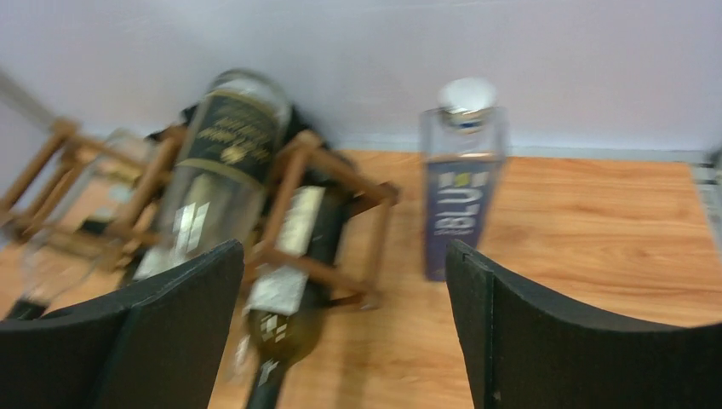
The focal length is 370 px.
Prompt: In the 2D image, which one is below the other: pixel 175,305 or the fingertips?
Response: pixel 175,305

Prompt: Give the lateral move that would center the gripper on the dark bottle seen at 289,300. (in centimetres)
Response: 5.3 to the left

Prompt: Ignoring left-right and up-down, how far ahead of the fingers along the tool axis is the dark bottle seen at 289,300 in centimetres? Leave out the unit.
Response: 5.9

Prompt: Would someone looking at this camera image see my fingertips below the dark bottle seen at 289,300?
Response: no

